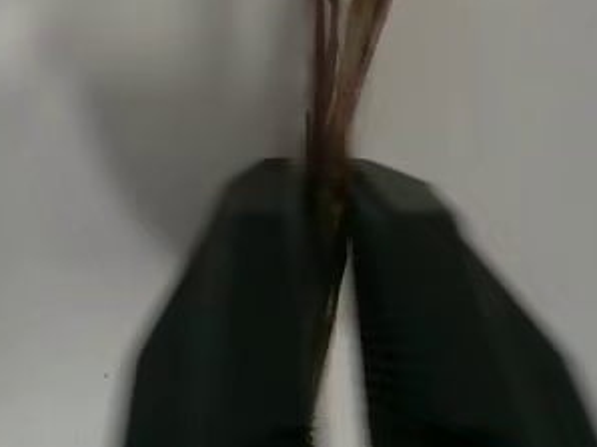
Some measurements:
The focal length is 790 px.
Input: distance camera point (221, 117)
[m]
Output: 0.101 m
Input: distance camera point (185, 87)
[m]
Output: 0.100 m
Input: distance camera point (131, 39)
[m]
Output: 0.099 m
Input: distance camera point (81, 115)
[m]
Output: 0.101 m
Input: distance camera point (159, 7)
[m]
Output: 0.098 m
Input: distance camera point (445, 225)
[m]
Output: 0.081 m
